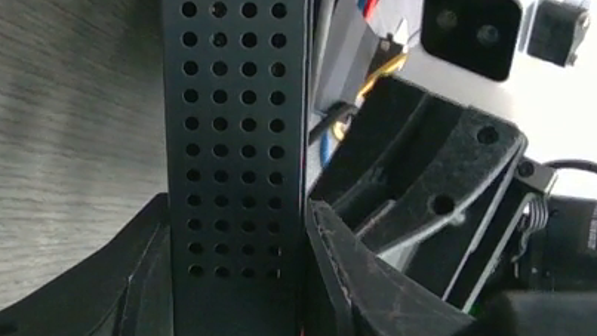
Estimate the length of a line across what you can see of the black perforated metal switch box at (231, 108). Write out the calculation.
Real span ≈ 2.4 cm
Endpoints: (166, 108), (307, 108)
Apparent span = 307 − 166 = 141 px
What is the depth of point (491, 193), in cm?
23.0
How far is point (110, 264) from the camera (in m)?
0.094
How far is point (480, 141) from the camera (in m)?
0.235
